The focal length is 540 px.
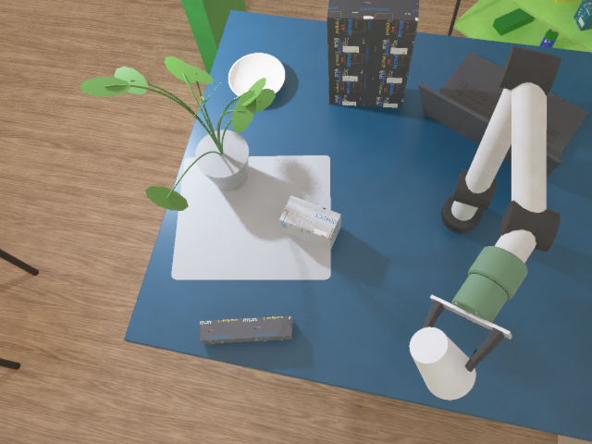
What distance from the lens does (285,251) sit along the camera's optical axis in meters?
1.24

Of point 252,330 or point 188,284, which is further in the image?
point 188,284

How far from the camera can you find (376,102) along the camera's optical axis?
1.34m

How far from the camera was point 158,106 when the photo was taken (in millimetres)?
2526

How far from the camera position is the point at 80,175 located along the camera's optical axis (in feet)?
7.94

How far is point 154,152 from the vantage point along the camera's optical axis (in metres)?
2.44

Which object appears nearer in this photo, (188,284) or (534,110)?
(534,110)

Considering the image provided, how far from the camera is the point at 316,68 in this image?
1.42 meters

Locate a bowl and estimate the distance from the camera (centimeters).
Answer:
(255,70), 142.7 centimeters

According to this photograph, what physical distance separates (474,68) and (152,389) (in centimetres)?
158.0

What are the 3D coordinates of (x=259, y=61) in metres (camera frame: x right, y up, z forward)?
(-0.096, 0.422, 1.423)

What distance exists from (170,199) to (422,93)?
0.59 m

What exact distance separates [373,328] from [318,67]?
0.69m

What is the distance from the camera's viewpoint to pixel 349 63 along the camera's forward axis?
121.7 cm

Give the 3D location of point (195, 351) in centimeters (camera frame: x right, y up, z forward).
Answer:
(-21.7, -28.1, 116.7)

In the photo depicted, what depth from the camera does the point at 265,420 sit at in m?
1.98

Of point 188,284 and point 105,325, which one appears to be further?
point 105,325

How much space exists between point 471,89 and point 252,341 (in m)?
0.81

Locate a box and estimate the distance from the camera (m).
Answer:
(246, 329), 1.138 m
